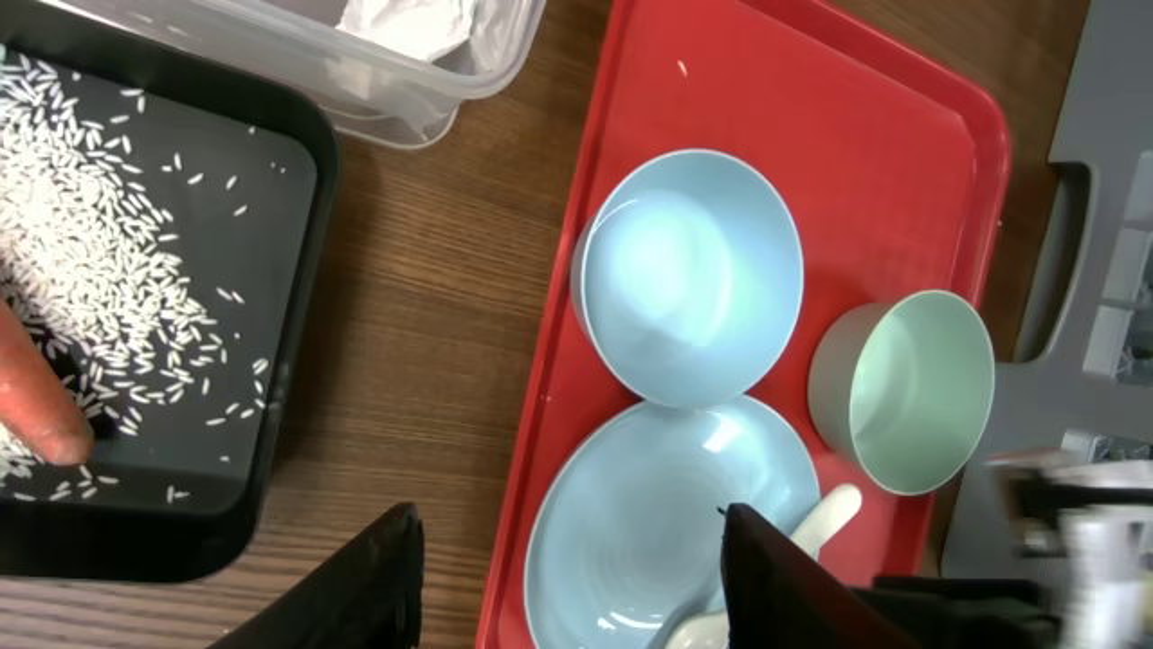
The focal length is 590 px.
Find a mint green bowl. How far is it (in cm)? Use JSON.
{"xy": [903, 361], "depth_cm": 38.4}
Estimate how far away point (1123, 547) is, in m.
0.209
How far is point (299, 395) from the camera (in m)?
0.258
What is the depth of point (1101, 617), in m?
0.207
